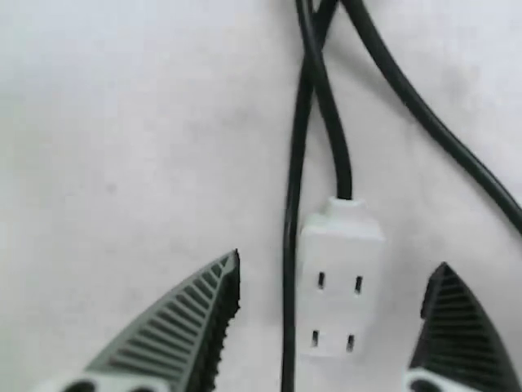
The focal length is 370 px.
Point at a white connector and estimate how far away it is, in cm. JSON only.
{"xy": [341, 240], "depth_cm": 12.3}
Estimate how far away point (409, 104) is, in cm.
12.3
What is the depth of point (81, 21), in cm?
13.1
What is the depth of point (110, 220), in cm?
15.1
